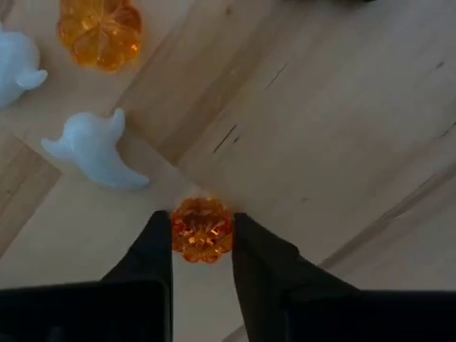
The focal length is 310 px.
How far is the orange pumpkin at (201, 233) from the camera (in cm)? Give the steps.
Actual size ≈ 2.0 cm
Edges: (201, 198), (201, 261)
Apparent size = 261 − 198 = 63 px
Distance = focal length × actual size ÷ apparent size = 310 × 2.0 ÷ 63 = 9.8 cm
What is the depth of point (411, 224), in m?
0.09
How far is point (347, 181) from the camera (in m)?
0.09
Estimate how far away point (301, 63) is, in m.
0.08
